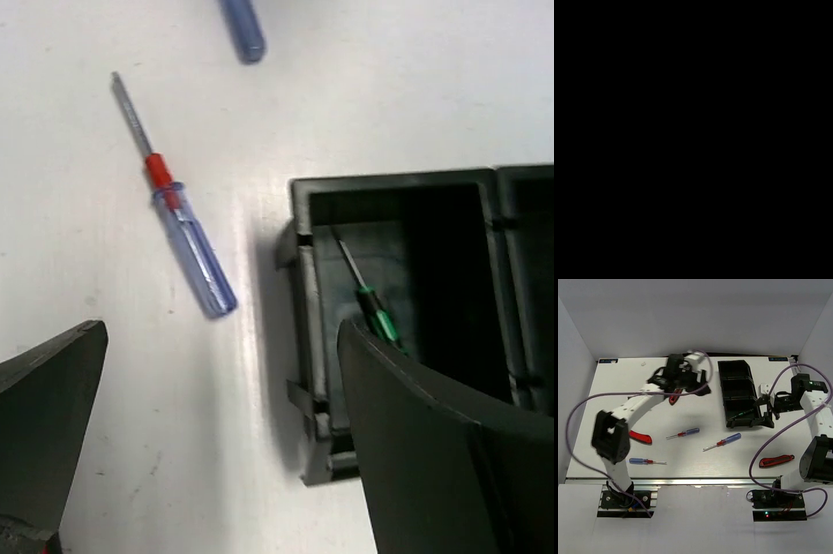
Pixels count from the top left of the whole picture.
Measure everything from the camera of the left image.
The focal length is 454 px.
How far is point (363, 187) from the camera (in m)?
0.250
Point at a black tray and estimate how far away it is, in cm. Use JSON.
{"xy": [299, 247], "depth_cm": 24.4}
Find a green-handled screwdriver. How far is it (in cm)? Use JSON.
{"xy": [374, 309], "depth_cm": 31.7}
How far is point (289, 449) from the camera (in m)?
0.308
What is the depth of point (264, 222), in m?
0.325
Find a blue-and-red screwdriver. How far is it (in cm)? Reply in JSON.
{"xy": [179, 221], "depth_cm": 30.5}
